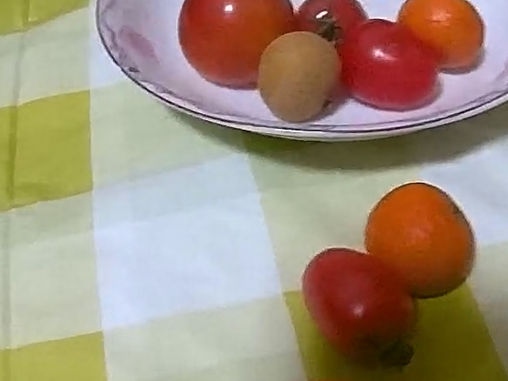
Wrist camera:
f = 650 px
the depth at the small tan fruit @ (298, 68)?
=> about 0.204 m
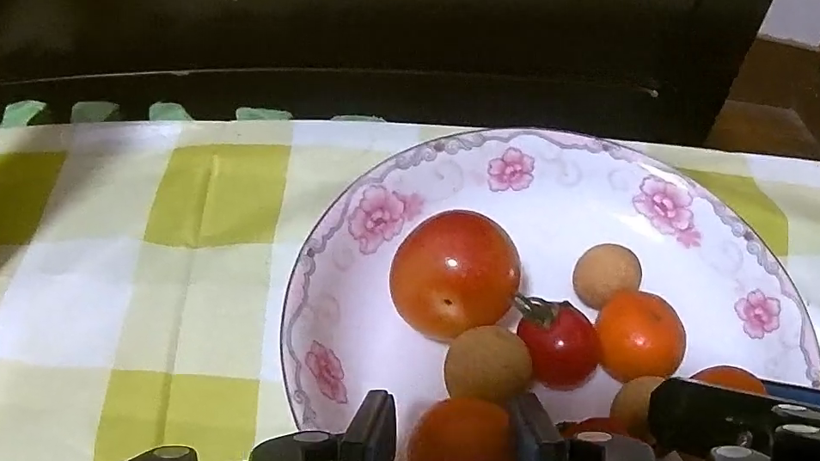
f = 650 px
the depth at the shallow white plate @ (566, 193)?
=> about 0.261 m
